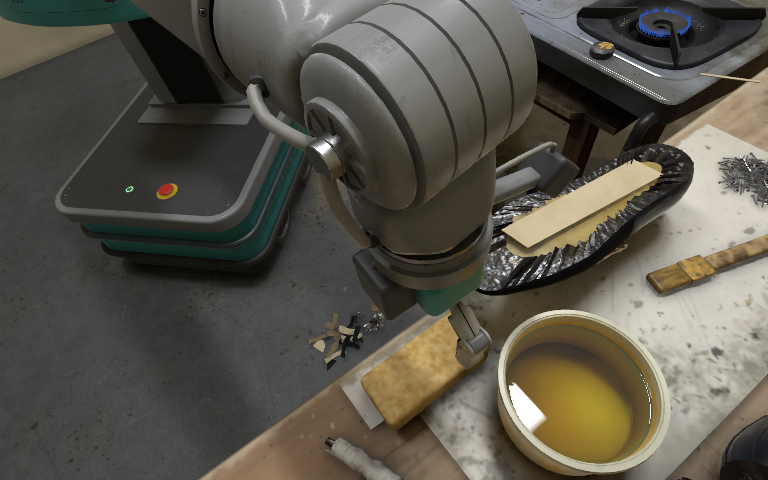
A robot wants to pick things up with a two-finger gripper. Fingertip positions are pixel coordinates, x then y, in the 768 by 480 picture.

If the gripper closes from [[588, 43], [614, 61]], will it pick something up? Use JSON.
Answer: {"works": true}

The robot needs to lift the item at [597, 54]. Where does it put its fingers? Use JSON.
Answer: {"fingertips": [[578, 47], [624, 58]]}

